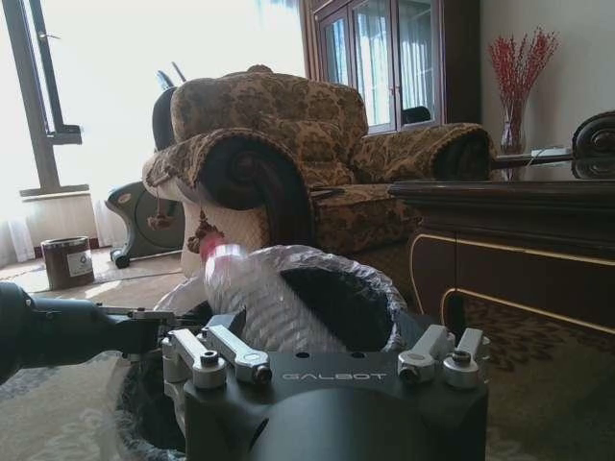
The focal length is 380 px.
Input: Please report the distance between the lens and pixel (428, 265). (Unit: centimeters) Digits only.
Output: 75.4
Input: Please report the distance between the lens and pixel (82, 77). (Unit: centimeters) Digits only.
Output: 291.4
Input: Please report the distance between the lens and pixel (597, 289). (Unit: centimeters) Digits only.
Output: 50.0
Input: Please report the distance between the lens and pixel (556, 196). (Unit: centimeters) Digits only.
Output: 49.6
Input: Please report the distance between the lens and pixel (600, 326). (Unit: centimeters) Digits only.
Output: 50.7
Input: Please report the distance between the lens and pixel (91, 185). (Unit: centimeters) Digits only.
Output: 303.0
